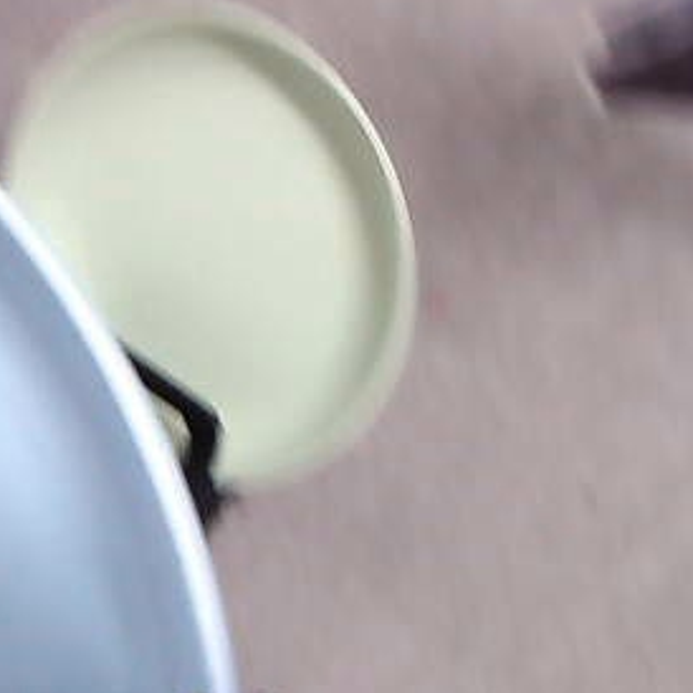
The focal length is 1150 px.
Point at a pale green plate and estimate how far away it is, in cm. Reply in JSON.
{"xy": [198, 163], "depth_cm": 47.7}
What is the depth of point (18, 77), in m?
0.658
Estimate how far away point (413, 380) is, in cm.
57.2
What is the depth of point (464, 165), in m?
0.640
